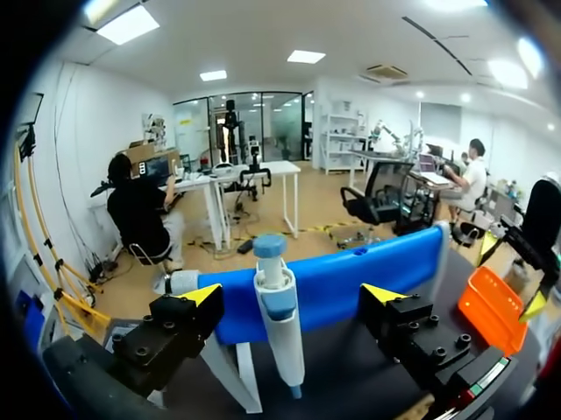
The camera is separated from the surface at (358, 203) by 148 centimeters.
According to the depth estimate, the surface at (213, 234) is 170 centimeters from the camera.
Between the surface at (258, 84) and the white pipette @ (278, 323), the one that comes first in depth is the white pipette @ (278, 323).
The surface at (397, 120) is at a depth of 433 centimeters.
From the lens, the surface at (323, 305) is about 14 centimeters away.
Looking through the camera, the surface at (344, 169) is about 444 centimeters away.
